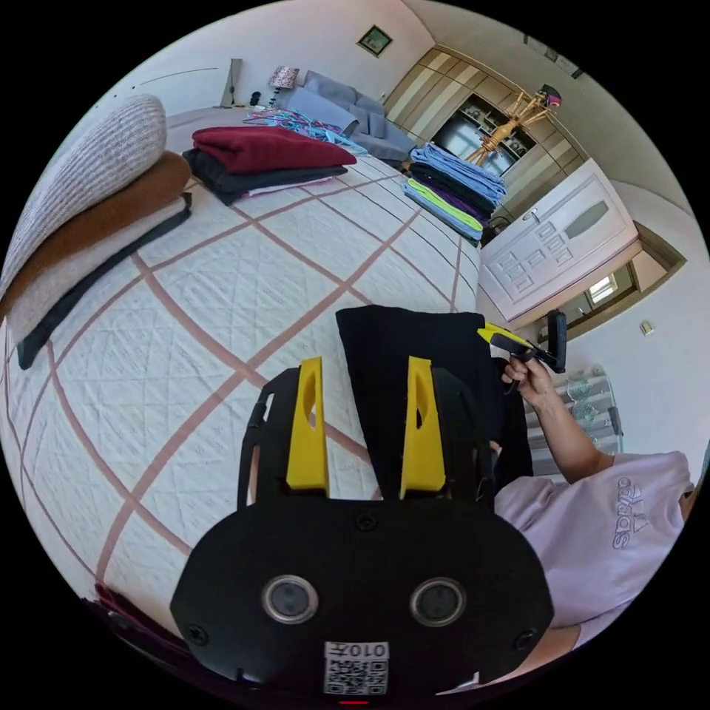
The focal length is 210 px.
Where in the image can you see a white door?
(555, 244)

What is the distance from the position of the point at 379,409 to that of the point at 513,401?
534 mm

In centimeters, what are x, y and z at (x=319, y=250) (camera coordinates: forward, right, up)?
(35.6, -7.2, 21.1)

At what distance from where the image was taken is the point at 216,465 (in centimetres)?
17.3

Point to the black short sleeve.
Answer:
(425, 347)

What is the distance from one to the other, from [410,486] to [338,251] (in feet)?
1.360

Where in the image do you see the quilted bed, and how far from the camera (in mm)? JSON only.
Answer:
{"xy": [244, 288], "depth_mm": 262}

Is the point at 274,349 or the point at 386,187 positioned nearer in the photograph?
the point at 274,349

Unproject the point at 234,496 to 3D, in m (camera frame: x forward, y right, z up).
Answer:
(0.169, -0.129, -0.142)

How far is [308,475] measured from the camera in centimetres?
6.4

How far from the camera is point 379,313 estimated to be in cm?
32.6

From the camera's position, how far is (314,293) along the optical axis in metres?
0.312

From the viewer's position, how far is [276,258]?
1.005ft

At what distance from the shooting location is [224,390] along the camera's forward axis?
20.7cm

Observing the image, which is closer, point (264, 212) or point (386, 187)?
point (264, 212)

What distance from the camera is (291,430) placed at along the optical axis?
79 mm

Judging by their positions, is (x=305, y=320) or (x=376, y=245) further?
(x=376, y=245)

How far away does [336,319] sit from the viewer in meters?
0.301

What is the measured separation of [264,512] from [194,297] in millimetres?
293

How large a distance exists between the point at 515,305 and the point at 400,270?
2889 millimetres
